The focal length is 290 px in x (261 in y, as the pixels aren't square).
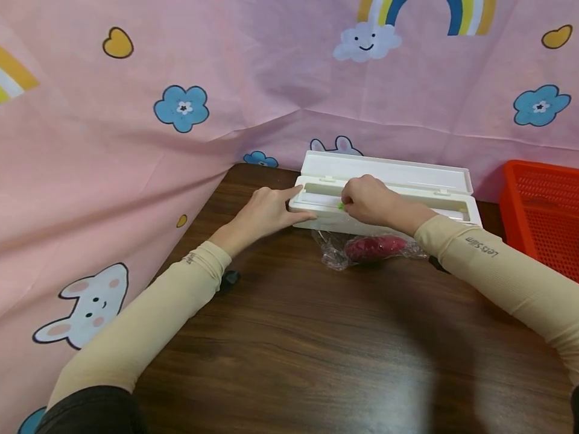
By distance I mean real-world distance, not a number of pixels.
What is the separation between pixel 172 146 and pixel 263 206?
17.7 centimetres

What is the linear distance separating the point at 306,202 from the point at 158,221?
24.8cm

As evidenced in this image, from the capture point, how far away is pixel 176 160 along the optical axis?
0.51 m

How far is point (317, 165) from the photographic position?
573 millimetres

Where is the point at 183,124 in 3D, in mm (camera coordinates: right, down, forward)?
(-162, -159, 477)

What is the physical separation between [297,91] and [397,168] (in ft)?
0.83

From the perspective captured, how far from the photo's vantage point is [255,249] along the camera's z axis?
55.7cm

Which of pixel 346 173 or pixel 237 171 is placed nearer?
pixel 346 173

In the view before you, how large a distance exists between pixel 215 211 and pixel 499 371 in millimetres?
578

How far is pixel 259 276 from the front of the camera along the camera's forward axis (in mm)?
506

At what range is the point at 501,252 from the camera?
275 mm

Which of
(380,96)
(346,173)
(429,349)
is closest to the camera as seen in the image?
(429,349)

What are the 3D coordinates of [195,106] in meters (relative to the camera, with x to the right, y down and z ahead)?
(-0.143, -0.190, 0.474)

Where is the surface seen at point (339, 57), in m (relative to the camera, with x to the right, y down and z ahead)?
(0.083, -0.294, 0.471)

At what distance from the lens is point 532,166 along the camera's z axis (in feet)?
1.72

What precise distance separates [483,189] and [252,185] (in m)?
0.51

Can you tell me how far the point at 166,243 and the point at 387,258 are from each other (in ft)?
1.30

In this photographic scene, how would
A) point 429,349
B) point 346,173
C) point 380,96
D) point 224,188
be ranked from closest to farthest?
1. point 429,349
2. point 380,96
3. point 346,173
4. point 224,188

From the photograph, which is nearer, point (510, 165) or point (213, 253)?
point (213, 253)

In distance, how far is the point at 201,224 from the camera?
1.979 ft

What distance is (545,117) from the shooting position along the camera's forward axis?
0.44 metres

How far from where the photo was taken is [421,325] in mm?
427
